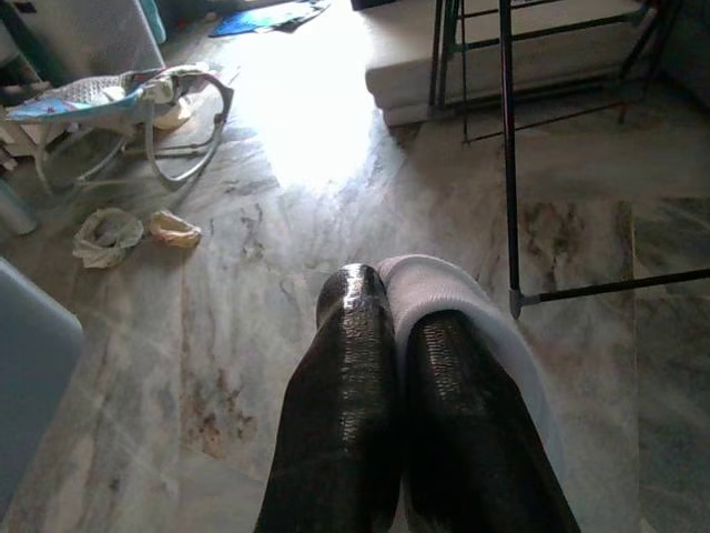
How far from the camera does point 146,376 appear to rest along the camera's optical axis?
896mm

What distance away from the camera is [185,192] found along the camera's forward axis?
1.319 meters

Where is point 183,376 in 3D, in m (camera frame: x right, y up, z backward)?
(-0.346, -0.219, -0.883)

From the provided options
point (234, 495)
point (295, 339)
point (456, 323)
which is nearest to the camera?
point (456, 323)

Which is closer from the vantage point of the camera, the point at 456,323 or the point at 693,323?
the point at 456,323

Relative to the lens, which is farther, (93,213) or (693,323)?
(93,213)

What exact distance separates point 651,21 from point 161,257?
136.7cm

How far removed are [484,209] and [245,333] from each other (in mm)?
617

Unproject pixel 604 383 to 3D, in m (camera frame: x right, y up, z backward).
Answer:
(0.408, -0.197, -0.751)

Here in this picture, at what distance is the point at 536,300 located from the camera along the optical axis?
0.834 m

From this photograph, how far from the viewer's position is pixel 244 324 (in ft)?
3.105

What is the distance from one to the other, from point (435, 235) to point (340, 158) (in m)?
0.439

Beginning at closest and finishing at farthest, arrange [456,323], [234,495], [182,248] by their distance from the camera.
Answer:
[456,323] → [234,495] → [182,248]

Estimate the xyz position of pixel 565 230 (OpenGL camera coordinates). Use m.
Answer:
(0.452, 0.077, -0.991)

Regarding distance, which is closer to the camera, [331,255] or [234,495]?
[234,495]

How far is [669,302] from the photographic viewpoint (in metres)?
0.835

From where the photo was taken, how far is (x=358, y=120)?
1.458 meters

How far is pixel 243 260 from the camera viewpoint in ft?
3.558

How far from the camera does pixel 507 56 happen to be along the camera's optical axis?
0.664 meters

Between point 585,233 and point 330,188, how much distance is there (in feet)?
2.102

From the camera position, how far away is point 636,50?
1205 millimetres

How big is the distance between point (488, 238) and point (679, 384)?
0.445 metres

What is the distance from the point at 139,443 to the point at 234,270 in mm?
415
